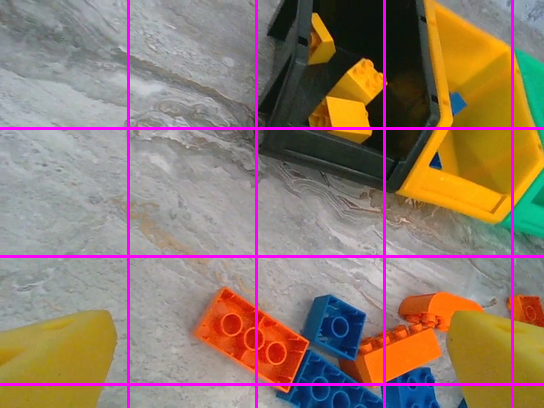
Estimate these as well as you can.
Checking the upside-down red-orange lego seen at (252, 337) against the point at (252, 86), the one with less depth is the upside-down red-orange lego seen at (252, 337).
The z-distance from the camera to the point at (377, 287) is 26.7 centimeters.
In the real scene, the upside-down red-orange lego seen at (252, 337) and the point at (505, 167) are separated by 27.7 centimeters, point to point.
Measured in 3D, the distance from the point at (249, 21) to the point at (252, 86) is 7.6 centimeters.
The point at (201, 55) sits 27.7 centimeters from the camera.
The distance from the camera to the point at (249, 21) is 31.3 centimeters.
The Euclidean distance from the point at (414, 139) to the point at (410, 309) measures 13.1 centimeters.
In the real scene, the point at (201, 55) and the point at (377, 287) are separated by 23.9 centimeters, point to point.
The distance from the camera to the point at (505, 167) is 30.8 centimeters.
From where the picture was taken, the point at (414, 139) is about 25.3 centimeters away.
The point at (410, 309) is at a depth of 25.7 centimeters.
